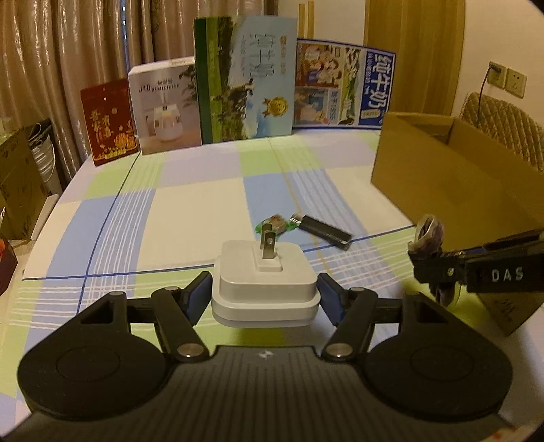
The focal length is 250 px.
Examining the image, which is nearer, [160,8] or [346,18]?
[346,18]

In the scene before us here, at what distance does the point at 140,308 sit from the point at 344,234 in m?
0.265

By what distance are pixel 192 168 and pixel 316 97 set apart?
342 mm

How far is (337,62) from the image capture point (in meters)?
0.503

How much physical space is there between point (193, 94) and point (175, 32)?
99.6cm

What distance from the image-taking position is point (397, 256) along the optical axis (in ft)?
0.952

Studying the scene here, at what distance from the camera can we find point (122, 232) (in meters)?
0.316

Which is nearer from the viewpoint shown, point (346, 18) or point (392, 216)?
point (392, 216)

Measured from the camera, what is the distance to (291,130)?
562 mm

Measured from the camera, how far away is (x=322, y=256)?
0.292 meters

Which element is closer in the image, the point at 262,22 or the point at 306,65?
the point at 262,22

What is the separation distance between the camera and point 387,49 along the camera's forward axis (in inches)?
22.81

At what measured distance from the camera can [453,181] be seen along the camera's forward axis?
243 millimetres

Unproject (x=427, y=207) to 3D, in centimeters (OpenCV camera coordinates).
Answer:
(22.1, -1.0, 29.7)

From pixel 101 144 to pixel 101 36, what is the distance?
3.408 ft

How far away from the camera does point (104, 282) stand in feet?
0.820

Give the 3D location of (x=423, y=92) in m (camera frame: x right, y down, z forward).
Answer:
(0.565, -0.441, 0.703)

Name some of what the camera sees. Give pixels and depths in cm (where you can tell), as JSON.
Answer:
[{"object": "black lighter", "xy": [323, 231], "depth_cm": 31.2}, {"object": "white plug adapter", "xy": [267, 282], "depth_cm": 12.7}, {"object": "open cardboard box", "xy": [442, 177], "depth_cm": 26.0}, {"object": "green-wrapped candy", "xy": [273, 225]}]
